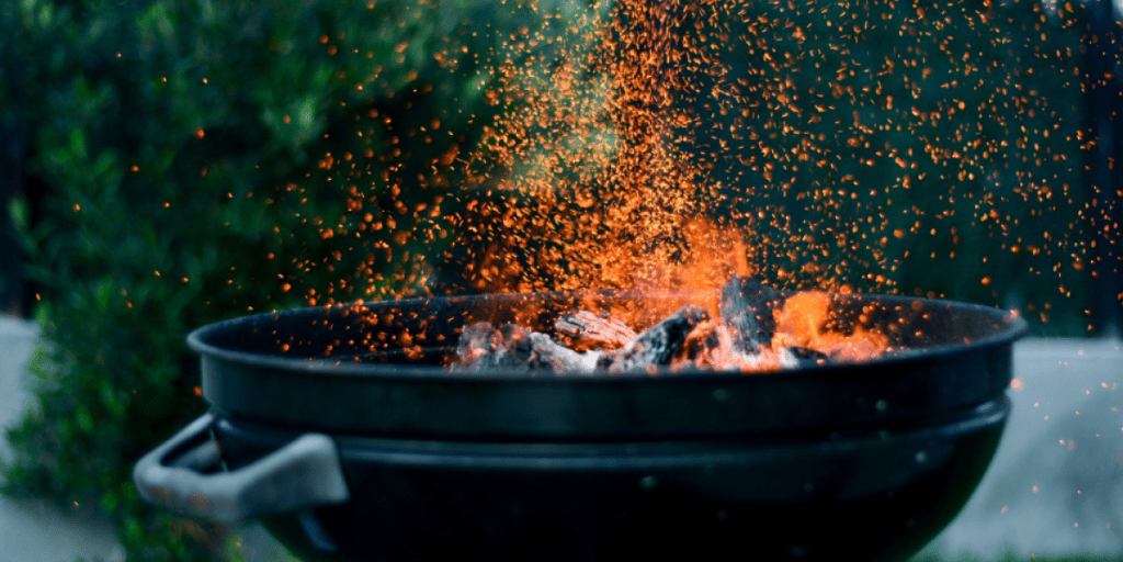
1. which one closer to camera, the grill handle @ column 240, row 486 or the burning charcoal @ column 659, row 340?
the grill handle
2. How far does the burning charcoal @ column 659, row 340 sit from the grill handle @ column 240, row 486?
13.5 inches
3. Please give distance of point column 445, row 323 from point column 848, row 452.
19.0 inches
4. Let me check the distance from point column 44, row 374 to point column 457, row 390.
30.0 inches
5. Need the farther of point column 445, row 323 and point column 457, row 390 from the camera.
point column 445, row 323
